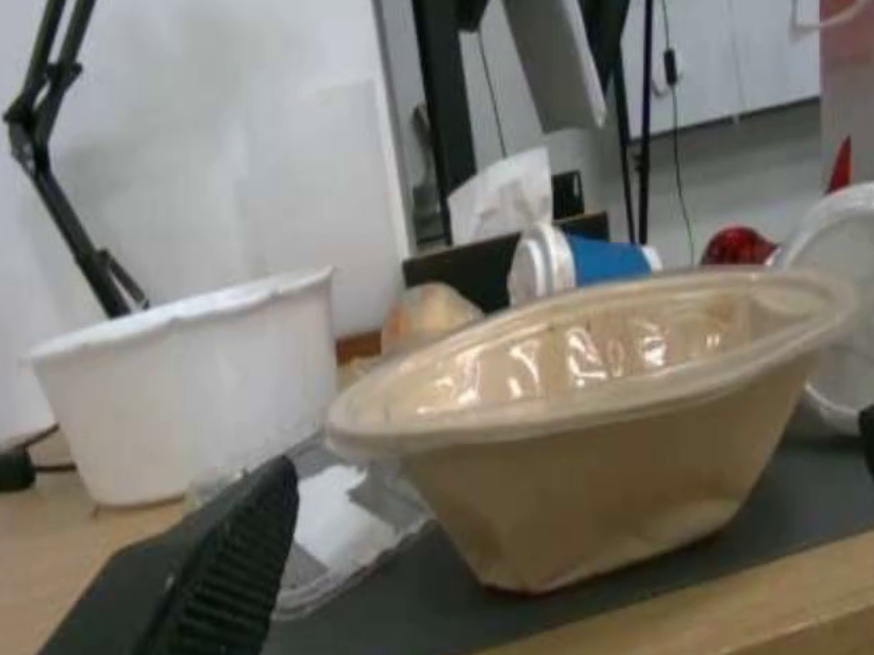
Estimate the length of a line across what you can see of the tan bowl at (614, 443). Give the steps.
Actual span ~ 11.5 cm
Edge pixels: (565, 293), (652, 556)
Span in the image = sqrt((652 - 565)**2 + (556 - 293)**2) = 277 px
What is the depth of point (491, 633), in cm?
24.0
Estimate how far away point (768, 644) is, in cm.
20.7
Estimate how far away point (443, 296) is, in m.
0.538
